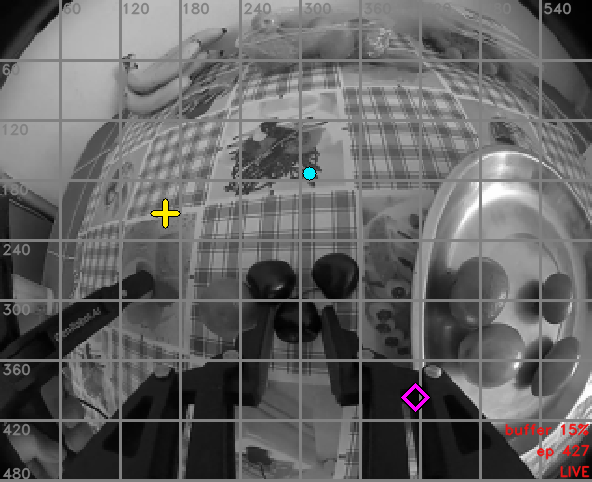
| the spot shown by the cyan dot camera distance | 16 centimeters |
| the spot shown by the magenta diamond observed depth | 6 centimeters |
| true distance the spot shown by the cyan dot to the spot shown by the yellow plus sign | 14 centimeters |
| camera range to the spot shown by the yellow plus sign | 19 centimeters |
